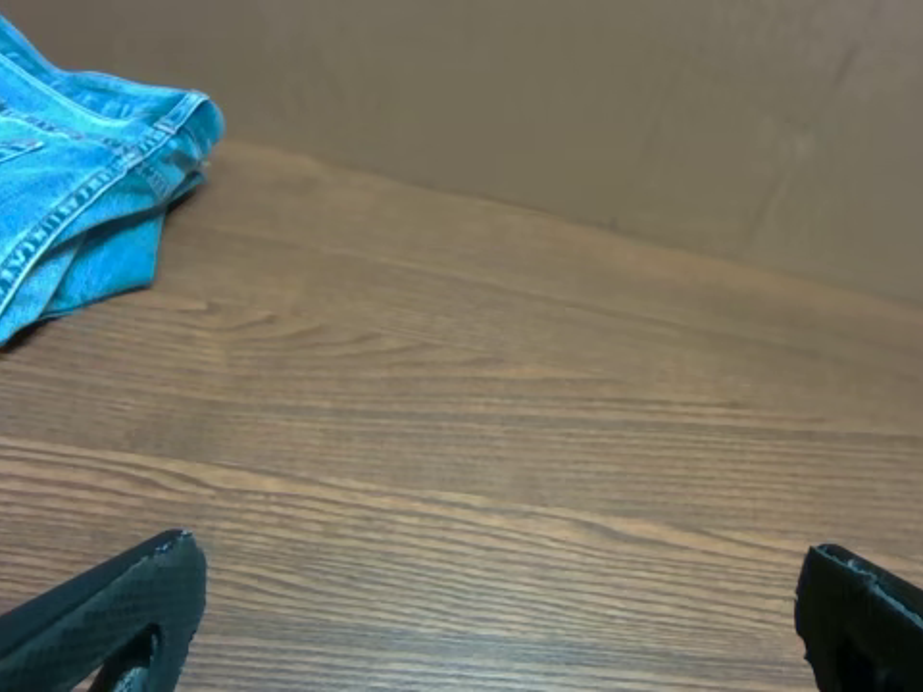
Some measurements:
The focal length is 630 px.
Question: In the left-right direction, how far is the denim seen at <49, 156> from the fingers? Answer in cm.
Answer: The arm's lateral step to align the jaws with the denim seen at <49, 156> is 25.4 cm to the left.

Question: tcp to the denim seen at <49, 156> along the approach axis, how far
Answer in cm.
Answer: Projected onto the approach axis, the distance from the fingertips to the denim seen at <49, 156> comes to 28.3 cm.

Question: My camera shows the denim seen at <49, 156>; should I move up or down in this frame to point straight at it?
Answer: As shown by the wrist cam, the gripper reaches the denim seen at <49, 156> in aim by moving up.

